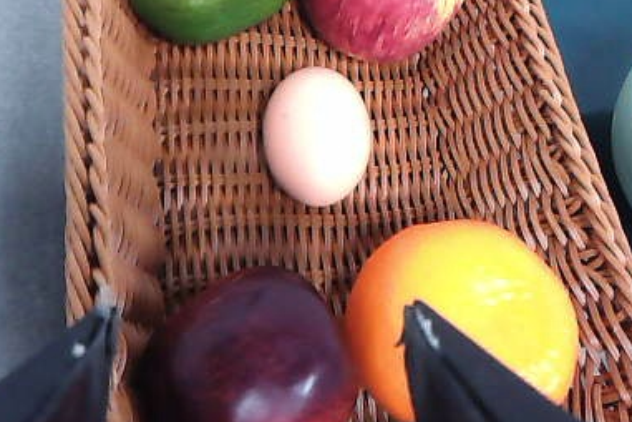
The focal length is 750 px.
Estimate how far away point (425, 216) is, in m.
0.328
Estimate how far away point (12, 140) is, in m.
0.314
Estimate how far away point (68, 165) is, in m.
0.246
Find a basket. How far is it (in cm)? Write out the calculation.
Pixel: (176, 205)
Endpoints: (65, 179), (598, 168)
Size in the image = sqrt((598 - 65)^2 + (179 - 168)^2) = 533 px
True size: about 19.8 cm
Distance from the camera = focal length * true size / size in the image = 750 * 19.8 / 533 = 27.9 cm
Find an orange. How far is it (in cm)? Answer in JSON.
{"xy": [468, 269], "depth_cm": 25.0}
